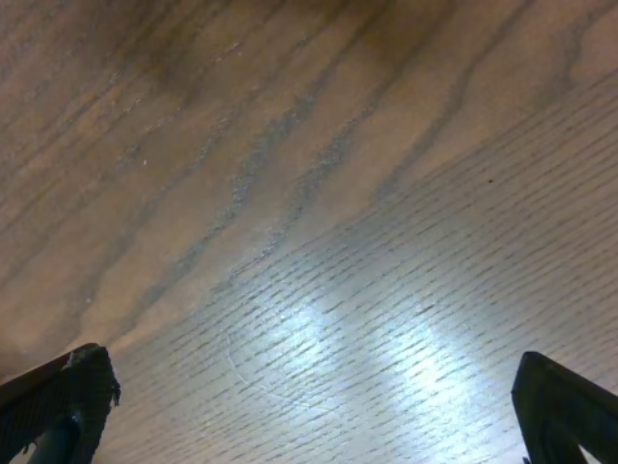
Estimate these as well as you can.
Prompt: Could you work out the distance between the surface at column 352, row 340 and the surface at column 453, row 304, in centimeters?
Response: Around 4.6 centimeters.

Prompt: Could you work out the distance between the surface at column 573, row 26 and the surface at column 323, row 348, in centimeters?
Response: Around 15.4 centimeters.

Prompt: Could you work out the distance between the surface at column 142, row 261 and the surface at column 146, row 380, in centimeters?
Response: Around 6.2 centimeters.

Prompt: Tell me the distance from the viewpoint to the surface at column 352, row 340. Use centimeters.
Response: Around 18.4 centimeters.

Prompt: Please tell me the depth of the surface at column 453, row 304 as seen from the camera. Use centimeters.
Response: Around 17.6 centimeters.

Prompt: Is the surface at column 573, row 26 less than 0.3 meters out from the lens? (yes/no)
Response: Yes.

